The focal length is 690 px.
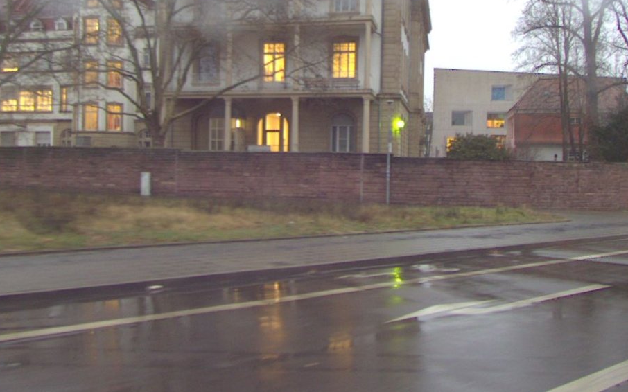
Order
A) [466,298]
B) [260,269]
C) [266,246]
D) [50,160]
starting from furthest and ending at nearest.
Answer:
[50,160]
[266,246]
[260,269]
[466,298]

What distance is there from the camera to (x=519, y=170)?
33.0m

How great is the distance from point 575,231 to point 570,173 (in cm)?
1499

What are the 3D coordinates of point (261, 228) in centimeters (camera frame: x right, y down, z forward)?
(-121, 72, 1569)

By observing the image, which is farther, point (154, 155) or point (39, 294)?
point (154, 155)

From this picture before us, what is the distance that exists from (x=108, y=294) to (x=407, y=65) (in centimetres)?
4543

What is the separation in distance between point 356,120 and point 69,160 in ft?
61.4

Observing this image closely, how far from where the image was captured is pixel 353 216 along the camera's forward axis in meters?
19.8

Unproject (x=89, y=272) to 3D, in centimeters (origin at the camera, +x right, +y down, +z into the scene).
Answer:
(-324, 106, 972)

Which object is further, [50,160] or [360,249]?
[50,160]

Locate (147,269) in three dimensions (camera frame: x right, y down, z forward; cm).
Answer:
(-250, 106, 1021)

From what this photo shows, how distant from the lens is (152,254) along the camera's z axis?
461 inches

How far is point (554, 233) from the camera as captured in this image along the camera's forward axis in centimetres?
1905

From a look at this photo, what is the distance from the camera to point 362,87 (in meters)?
41.8

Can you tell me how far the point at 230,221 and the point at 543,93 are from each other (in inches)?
1902

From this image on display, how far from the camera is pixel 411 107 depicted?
2156 inches

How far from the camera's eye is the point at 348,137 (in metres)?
45.7

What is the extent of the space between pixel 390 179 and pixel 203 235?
19.1 metres

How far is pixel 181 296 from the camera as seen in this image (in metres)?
8.88

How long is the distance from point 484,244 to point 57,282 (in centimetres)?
975

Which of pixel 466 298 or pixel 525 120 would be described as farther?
pixel 525 120

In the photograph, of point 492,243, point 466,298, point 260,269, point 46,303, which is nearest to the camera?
point 46,303

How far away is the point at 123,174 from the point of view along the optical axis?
34559mm
